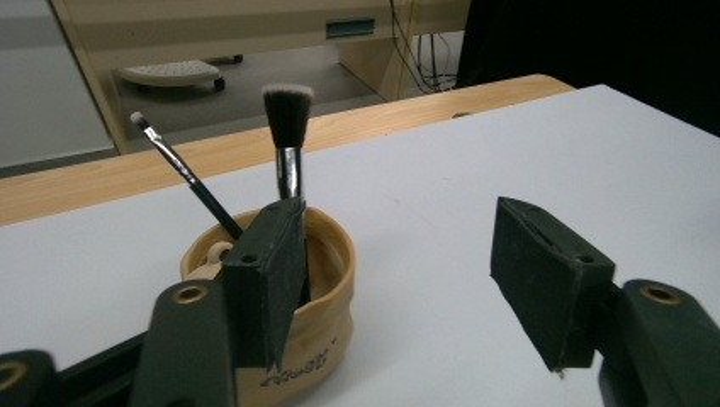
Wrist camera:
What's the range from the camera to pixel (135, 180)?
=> 0.345 m
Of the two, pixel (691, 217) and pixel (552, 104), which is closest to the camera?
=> Pixel (691, 217)
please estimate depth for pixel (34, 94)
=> 1.041 m
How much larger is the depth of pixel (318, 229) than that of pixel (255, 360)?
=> 0.121 m
